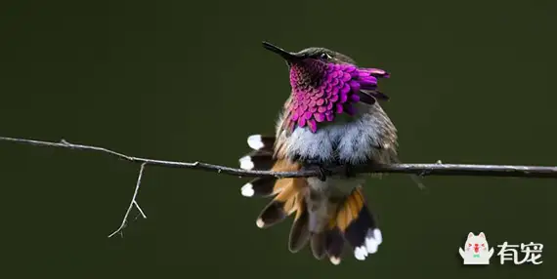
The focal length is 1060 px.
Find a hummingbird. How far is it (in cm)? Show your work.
Position in the image: (321, 145)
Endpoints: (318, 259), (329, 50)
Size in pixels = sqrt((329 - 318)^2 + (259 - 50)^2) = 209 px
Real size: about 6.0 cm
Distance from the camera = focal length * real size / size in pixels = 1060 * 6.0 / 209 = 30.4 cm
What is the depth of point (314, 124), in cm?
29.6
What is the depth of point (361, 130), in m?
0.300
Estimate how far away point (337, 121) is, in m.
0.298
